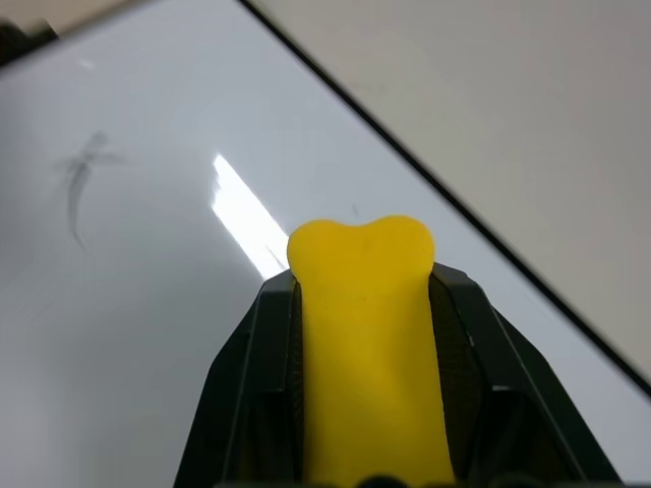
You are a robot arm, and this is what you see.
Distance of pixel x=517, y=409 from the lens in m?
0.062 m
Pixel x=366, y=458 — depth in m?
0.074 m
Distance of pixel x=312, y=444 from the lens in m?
0.075 m
